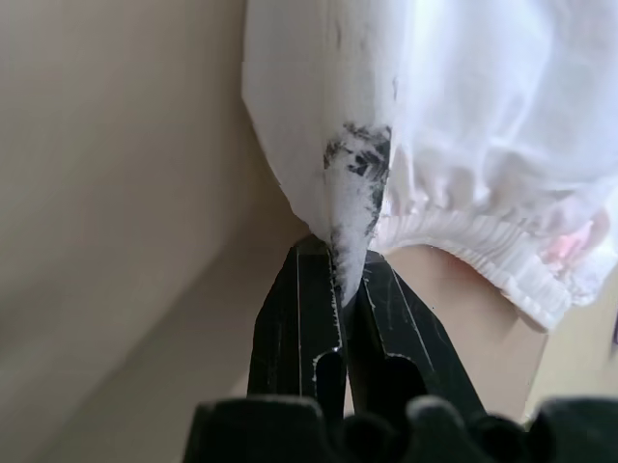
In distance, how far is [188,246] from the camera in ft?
0.279

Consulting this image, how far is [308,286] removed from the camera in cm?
6.7

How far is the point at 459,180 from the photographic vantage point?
4.08 inches

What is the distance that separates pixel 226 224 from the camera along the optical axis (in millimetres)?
89

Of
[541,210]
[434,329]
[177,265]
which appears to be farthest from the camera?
[541,210]

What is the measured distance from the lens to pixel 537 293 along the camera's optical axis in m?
0.152

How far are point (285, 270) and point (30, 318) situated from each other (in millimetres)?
50

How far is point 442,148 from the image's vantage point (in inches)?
3.80

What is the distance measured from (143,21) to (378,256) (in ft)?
0.209

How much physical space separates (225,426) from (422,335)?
0.034 meters

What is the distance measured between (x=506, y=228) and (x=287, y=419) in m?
0.106

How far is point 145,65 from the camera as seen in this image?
7.4 centimetres

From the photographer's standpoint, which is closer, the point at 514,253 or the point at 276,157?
the point at 276,157

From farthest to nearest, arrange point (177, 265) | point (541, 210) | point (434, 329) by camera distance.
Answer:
point (541, 210)
point (177, 265)
point (434, 329)

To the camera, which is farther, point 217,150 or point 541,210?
point 541,210

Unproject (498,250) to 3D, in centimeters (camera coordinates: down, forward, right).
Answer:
(0.7, 13.1, 6.7)

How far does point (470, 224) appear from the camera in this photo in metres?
0.119

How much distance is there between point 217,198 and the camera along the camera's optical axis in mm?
87

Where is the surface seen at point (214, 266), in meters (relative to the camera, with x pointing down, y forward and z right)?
(0.009, 0.089, -0.021)

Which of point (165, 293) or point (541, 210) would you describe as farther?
point (541, 210)

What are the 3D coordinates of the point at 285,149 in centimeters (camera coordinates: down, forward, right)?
(-1.7, 8.0, -0.4)

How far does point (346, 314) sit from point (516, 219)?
0.086 m

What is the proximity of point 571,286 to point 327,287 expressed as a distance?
0.471ft
